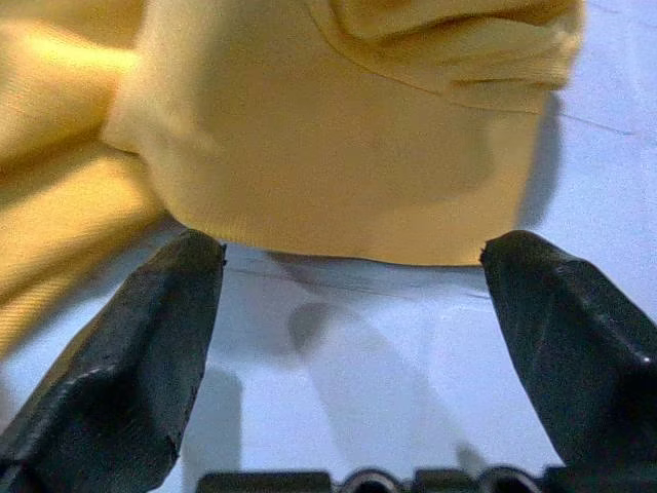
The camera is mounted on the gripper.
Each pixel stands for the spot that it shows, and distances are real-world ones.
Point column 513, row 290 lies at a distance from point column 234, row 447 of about 8.3 cm.
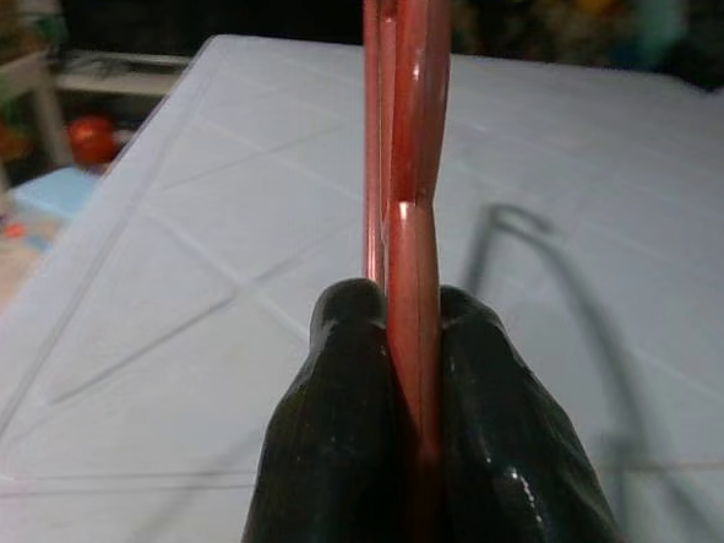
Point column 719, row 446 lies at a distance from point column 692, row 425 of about 1.0 cm.
